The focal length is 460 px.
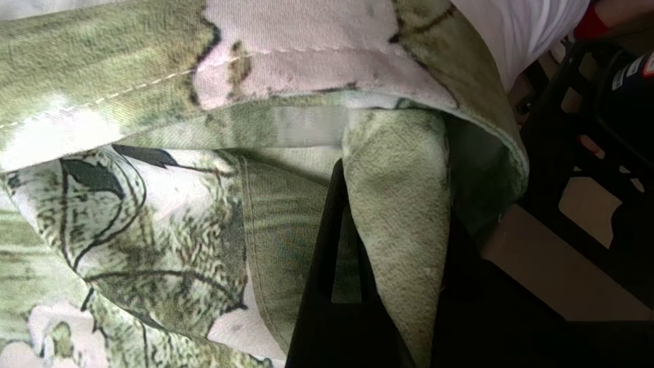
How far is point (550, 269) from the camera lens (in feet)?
1.038

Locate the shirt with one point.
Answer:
[97, 136]

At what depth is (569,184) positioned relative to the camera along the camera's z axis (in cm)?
35.7

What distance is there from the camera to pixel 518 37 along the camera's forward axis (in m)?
0.394

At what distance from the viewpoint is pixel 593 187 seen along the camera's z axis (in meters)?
0.369

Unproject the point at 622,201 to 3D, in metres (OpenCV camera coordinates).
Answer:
(0.246, 0.015, 0.377)

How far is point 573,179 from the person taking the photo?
361 millimetres

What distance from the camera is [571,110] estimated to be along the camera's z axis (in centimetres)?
37.4

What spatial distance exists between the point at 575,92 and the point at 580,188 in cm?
8.3

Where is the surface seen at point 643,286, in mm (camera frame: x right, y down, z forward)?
(240, 78, 342)

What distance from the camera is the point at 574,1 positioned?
17.98 inches

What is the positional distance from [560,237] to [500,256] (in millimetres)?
60

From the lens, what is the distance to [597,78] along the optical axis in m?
0.381
